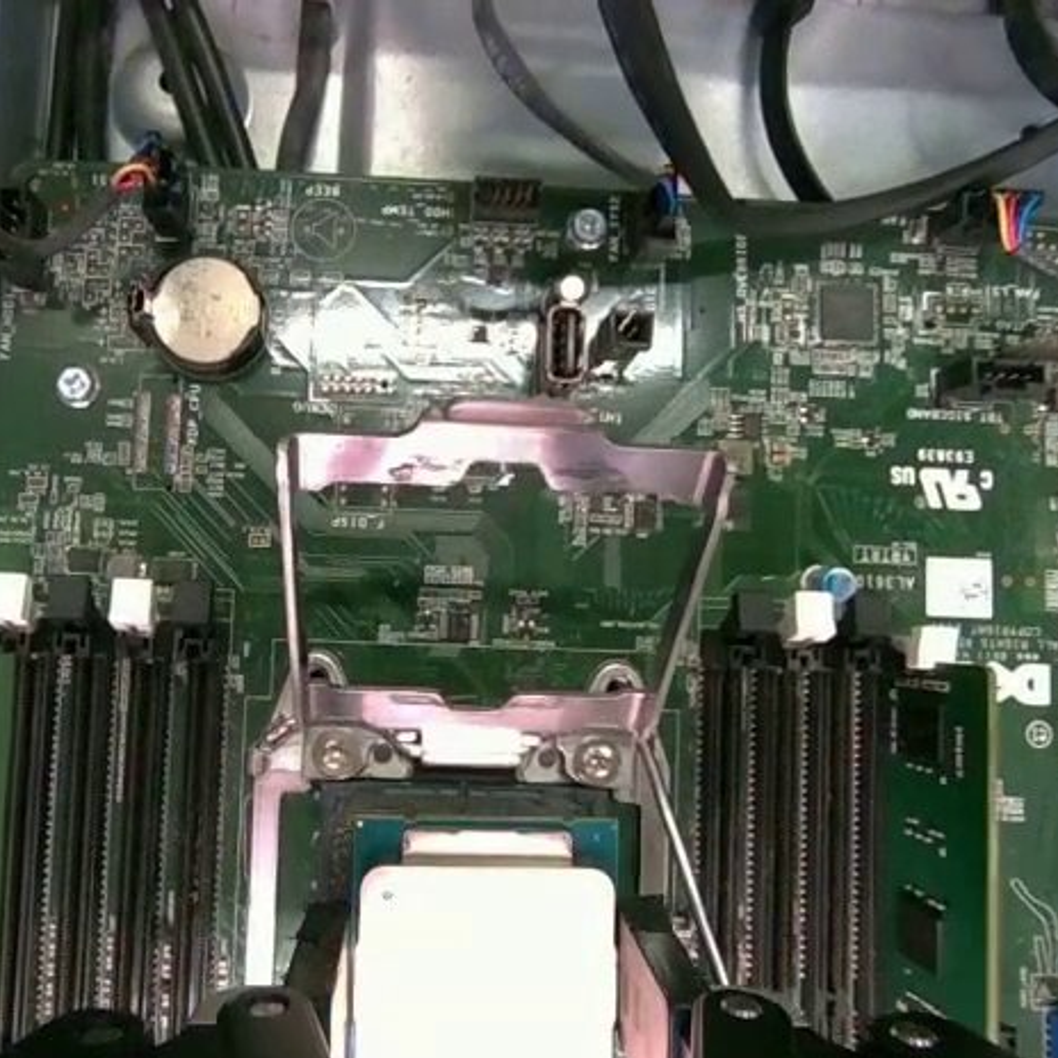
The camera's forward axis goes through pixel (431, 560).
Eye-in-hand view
> quick one: x, y, z of the white sticker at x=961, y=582 from the camera in cm? axes x right, y down, z forward.
10.2, 0.4, 17.3
